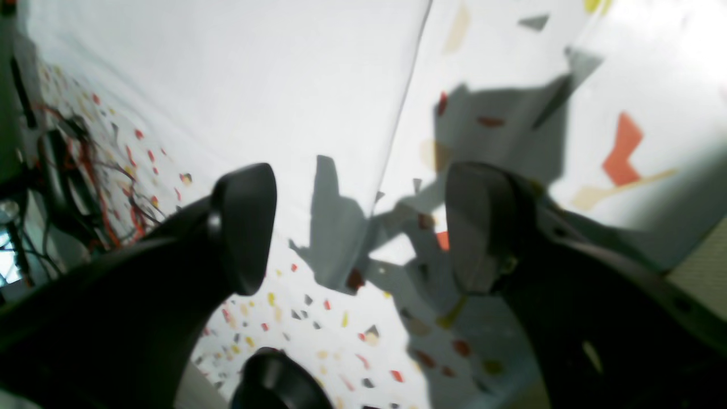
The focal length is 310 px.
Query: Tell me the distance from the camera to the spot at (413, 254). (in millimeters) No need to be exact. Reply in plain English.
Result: Its depth is about 140 millimeters.
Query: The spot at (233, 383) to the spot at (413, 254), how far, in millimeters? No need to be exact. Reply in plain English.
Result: Looks like 302 millimeters.
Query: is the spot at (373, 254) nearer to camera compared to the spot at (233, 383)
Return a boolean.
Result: true
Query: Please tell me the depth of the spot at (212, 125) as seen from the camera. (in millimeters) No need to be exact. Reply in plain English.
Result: 191 millimeters.
